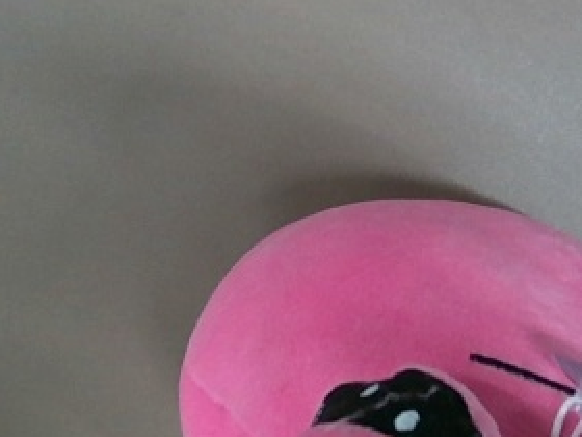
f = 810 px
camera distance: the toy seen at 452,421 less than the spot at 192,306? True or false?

True.

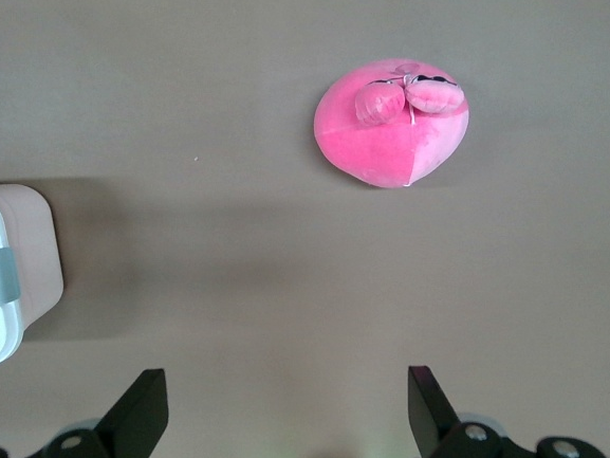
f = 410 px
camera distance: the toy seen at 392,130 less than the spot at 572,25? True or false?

True.

